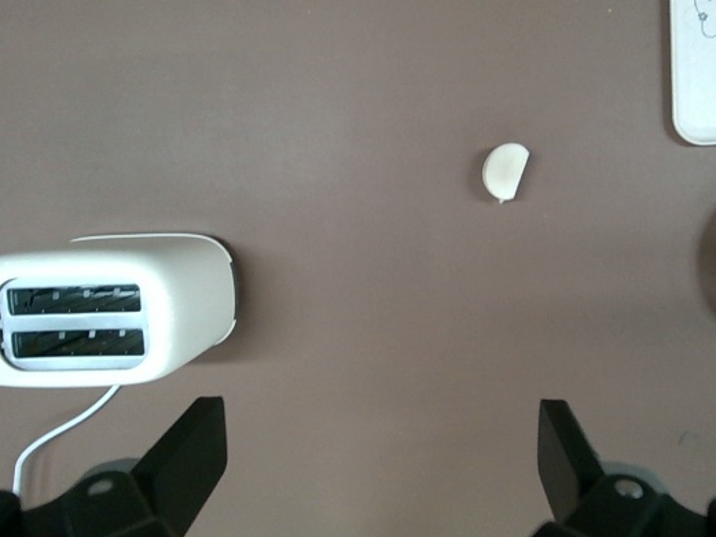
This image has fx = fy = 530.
Along the direction of approach, how far does the toaster located at (103, 313) lie ahead of the tips? Don't use digits.
Thirteen inches.

Relative to my fingertips, how far to the side is the toaster located at (103, 313)? Don't use digits.
Eleven inches left.

